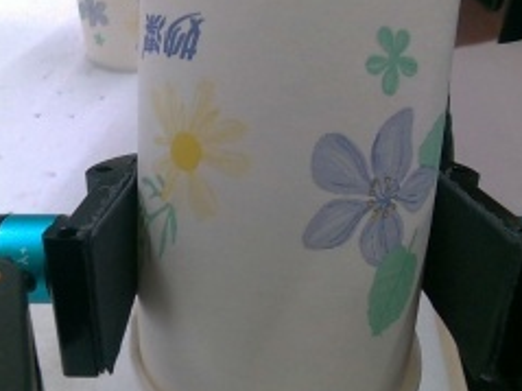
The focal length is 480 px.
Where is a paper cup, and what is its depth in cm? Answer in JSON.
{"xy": [300, 12], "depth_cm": 6.4}
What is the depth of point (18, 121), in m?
0.27
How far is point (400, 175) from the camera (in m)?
0.07
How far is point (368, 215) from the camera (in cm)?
7.3
